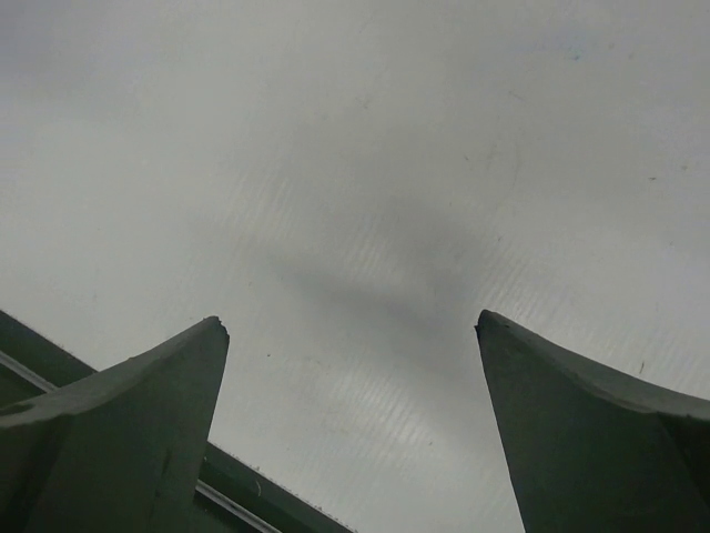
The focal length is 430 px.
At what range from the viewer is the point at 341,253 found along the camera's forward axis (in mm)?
254

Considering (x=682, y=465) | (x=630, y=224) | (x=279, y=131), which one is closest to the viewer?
(x=682, y=465)

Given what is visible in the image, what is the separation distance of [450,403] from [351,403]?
0.189 ft

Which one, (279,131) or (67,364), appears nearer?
(279,131)

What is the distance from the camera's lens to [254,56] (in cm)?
26.0

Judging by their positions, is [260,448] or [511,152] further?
[260,448]

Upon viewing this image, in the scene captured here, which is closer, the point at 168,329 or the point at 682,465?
the point at 682,465

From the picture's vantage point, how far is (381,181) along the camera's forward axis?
25.0cm

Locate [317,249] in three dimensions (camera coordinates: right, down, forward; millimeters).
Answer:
(-23, -14, 256)

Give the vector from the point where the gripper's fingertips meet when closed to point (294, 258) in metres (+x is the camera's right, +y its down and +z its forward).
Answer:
(-0.035, -0.026, 0.109)

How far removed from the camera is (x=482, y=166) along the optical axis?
24.2 cm

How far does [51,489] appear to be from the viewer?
0.07 m

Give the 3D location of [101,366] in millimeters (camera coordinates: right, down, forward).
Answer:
(-166, 62, 279)

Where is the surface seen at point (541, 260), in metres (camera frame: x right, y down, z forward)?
(0.102, -0.007, 0.238)

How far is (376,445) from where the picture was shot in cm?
25.3

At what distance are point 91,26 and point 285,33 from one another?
0.13m

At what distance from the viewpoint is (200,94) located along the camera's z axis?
26.5 centimetres

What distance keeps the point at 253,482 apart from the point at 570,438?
0.759ft

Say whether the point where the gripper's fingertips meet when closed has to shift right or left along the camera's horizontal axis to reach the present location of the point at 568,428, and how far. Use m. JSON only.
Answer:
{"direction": "right", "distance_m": 0.044}

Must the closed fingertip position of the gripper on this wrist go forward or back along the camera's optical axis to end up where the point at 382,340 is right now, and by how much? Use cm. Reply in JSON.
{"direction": "forward", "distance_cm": 10.2}

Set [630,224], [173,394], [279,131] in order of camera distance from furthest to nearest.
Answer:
[279,131], [630,224], [173,394]

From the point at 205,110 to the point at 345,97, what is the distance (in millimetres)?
87

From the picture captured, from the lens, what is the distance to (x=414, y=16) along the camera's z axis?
9.68 inches

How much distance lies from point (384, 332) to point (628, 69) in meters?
0.20

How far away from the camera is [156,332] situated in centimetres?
27.3

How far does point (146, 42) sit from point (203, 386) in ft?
0.80

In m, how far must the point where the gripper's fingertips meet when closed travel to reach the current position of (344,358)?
0.11
